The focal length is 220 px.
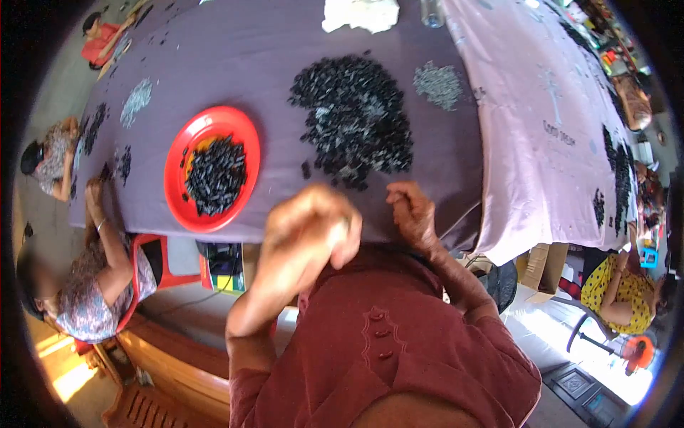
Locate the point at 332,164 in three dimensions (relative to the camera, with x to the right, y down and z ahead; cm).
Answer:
(-3.1, -10.3, 38.6)

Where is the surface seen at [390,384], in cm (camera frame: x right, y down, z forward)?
(3.6, 14.2, 15.1)

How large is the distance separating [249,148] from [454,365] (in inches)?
18.26

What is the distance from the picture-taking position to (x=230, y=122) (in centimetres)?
37.5

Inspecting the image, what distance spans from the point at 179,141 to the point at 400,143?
482mm

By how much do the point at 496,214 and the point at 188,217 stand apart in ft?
2.17

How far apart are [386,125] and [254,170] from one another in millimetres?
256

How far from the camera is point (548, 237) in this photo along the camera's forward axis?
0.41 metres

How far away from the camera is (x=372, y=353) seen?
0.633 ft

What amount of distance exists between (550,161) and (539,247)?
0.54 meters

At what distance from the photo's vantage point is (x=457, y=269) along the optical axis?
0.35 metres

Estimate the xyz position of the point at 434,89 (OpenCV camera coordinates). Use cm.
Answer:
(18.2, -28.6, 38.4)

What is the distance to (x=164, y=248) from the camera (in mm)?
666

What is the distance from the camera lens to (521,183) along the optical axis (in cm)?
38.0

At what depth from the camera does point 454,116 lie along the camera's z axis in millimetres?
398

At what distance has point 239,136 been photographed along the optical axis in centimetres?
37.9

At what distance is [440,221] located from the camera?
15.89 inches
